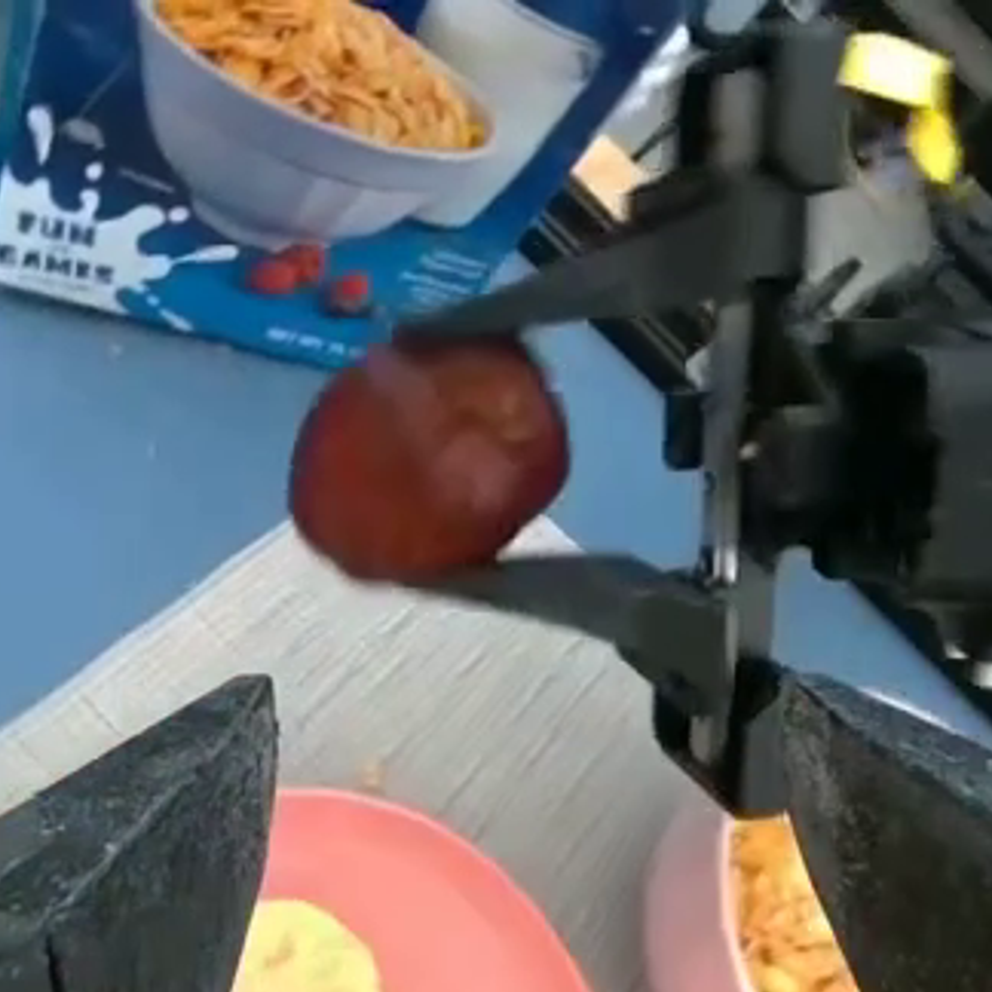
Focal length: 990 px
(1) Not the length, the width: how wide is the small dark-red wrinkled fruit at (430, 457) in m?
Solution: roughly 0.067 m
